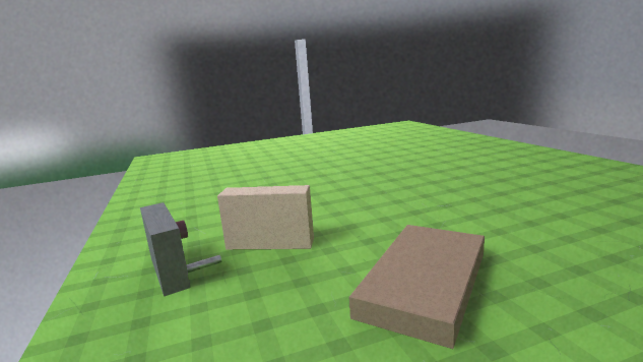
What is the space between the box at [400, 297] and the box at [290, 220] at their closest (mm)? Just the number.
87
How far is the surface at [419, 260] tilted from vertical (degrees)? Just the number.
90
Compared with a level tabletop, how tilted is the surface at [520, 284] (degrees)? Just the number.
0
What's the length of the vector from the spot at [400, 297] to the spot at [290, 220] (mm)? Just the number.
154
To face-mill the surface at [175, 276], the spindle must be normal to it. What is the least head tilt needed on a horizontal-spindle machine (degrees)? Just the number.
0
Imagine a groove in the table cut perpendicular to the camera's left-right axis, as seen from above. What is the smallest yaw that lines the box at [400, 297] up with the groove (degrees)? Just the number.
31
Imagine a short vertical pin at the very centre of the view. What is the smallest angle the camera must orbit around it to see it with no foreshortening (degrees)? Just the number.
17
